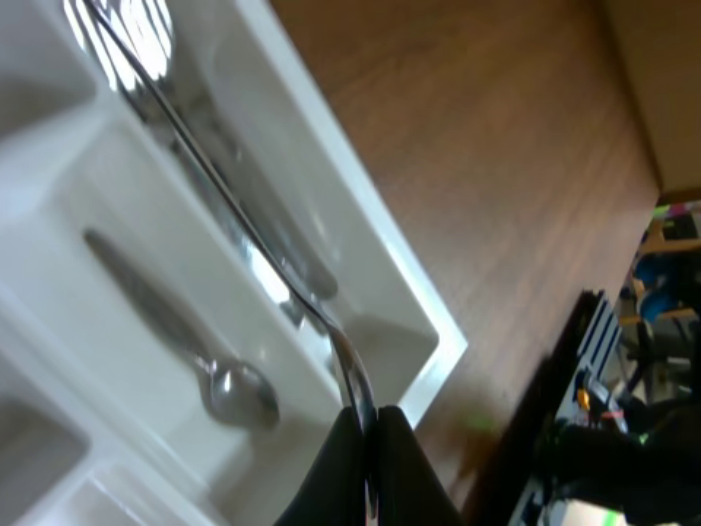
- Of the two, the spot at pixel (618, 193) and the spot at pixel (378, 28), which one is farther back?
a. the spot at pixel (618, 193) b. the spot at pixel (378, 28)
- a
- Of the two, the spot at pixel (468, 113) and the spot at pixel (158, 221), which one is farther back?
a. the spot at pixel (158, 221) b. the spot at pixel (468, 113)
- b
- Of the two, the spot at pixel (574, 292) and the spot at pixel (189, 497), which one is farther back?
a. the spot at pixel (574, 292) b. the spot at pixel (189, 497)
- a
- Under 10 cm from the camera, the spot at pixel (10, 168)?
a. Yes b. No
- b
